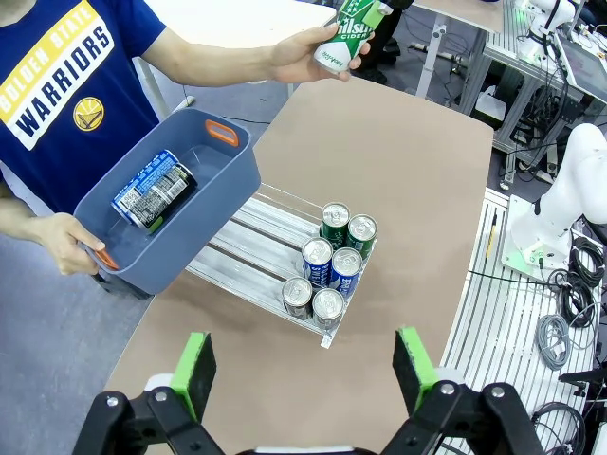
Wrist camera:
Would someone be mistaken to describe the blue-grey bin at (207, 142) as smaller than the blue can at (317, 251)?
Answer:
yes
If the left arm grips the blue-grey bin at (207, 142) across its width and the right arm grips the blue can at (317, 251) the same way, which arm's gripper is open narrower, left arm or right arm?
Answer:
right arm
